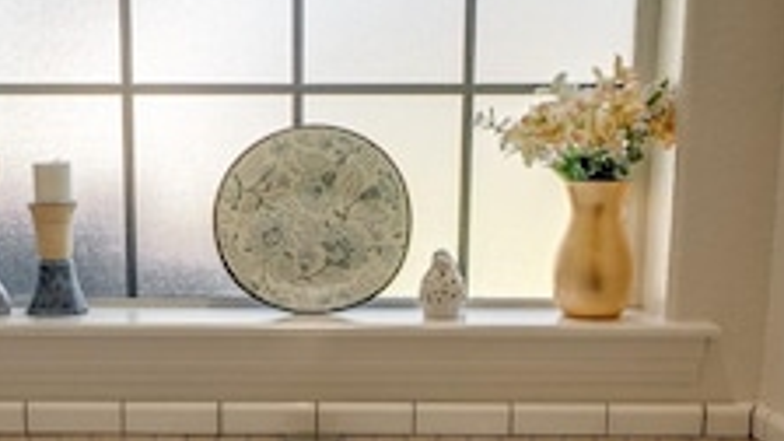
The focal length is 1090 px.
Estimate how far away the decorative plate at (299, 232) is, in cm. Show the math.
Endpoints: (212, 219), (412, 219)
Actual size ≈ 31.8 cm
Apparent size = 412 - 212 = 200 px
Distance from the camera = focal length * actual size / apparent size = 1090 * 31.8 / 200 = 173.3 cm
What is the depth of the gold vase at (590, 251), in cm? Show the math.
Endpoints: (594, 180), (594, 321)
Actual size ≈ 21.4 cm
Apparent size = 321 - 180 = 141 px
Distance from the camera = focal length * actual size / apparent size = 1090 * 21.4 / 141 = 165.4 cm
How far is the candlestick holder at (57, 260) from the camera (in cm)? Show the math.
Endpoints: (57, 201), (56, 319)
Actual size ≈ 18.4 cm
Apparent size = sqrt((57 - 56)^2 + (319 - 201)^2) = 118 px
Distance from the camera = focal length * actual size / apparent size = 1090 * 18.4 / 118 = 170.0 cm
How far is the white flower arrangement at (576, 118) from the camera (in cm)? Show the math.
Endpoints: (499, 150), (676, 91)
Actual size ≈ 27.5 cm
Apparent size = sqrt((676 - 499)^2 + (150 - 91)^2) = 187 px
Distance from the camera = focal length * actual size / apparent size = 1090 * 27.5 / 187 = 160.3 cm
